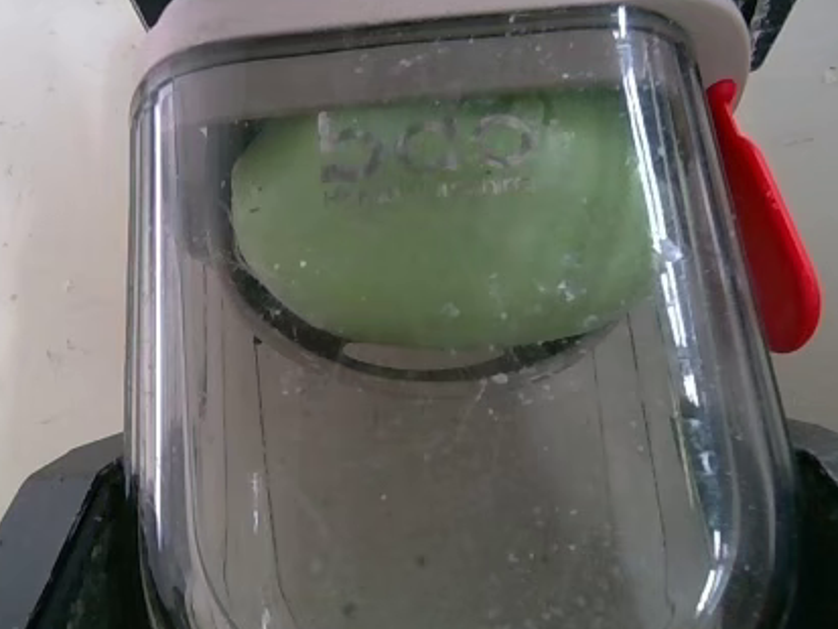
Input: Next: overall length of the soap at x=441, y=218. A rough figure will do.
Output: close to 4 centimetres
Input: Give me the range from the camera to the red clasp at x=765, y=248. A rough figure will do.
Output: It's roughly 9 centimetres from the lens.
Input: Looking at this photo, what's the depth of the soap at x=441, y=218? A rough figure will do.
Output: About 8 centimetres from the camera.
